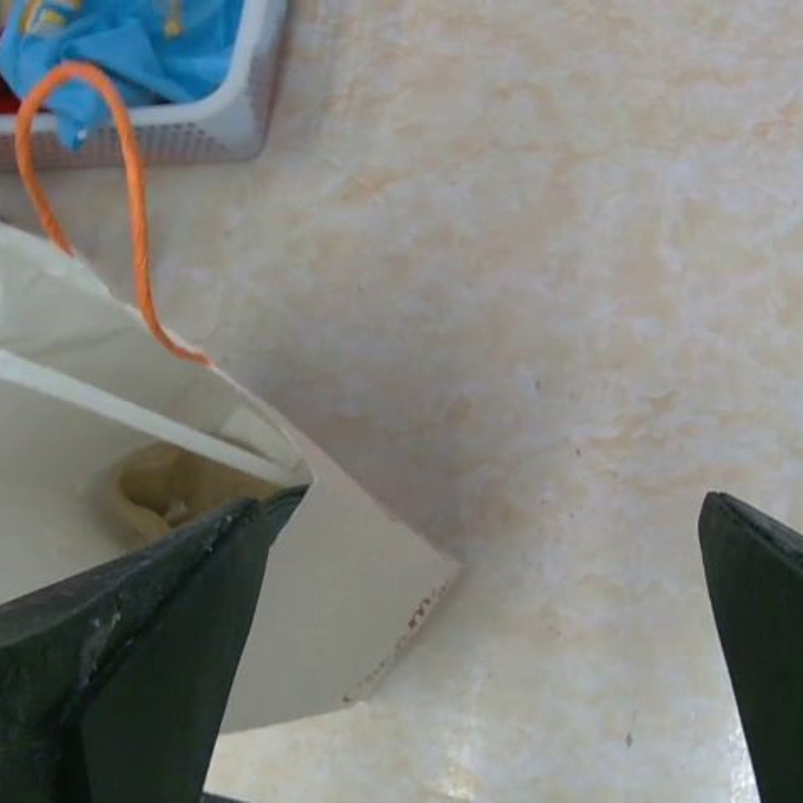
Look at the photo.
**The bag near column 2, row 410 sideways from the fingers: how far?
Options: 25 cm left | 25 cm right**
25 cm left

**Would the bag near column 2, row 410 remain out ahead of the end effector after it moves 6.9 cm forward?
Options: No | Yes**
Yes

